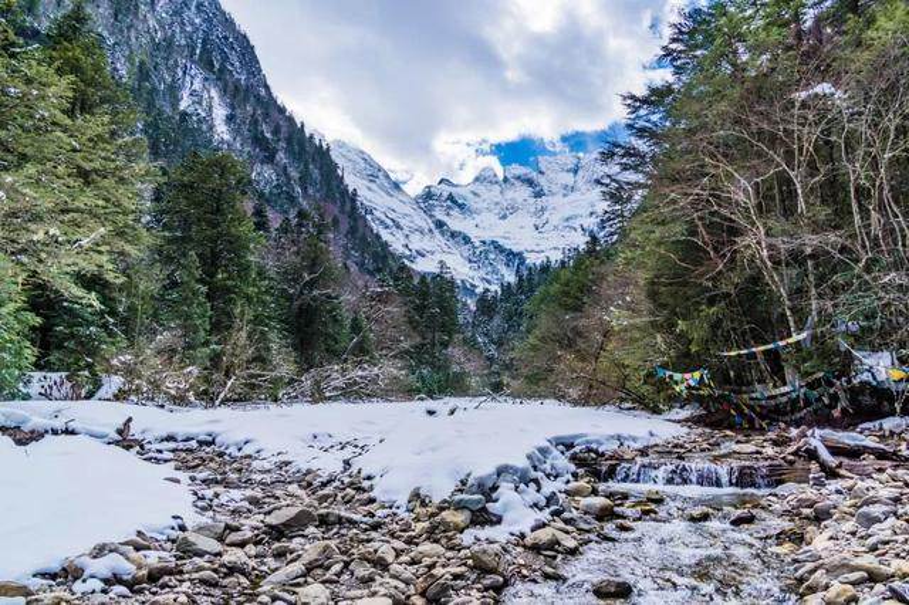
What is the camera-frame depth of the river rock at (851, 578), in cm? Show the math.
Edge pixels: (837, 580), (868, 576)
True size across the line of sight ≈ 22.2 cm
Apparent size = √((868 - 837)² + (580 - 576)²) = 31 px
Focal length ≈ 540 px
Distance = focal length × true size / apparent size = 540 × 22.2 / 31 = 386.7 cm
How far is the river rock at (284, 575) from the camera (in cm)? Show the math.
Edge pixels: (262, 585), (305, 565)
True size across the line of sight ≈ 35.2 cm
Apparent size = √((305 - 262)² + (585 - 565)²) = 47 px
Distance = focal length × true size / apparent size = 540 × 35.2 / 47 = 404.4 cm
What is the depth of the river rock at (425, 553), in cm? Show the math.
Edge pixels: (410, 554), (444, 548)
True size across the line of sight ≈ 29.3 cm
Apparent size = √((444 - 410)² + (554 - 548)²) = 35 px
Distance = focal length × true size / apparent size = 540 × 29.3 / 35 = 452.1 cm
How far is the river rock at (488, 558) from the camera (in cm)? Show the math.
Edge pixels: (470, 558), (502, 558)
True size across the line of sight ≈ 25.6 cm
Apparent size = 502 - 470 = 32 px
Distance = focal length × true size / apparent size = 540 × 25.6 / 32 = 432.0 cm
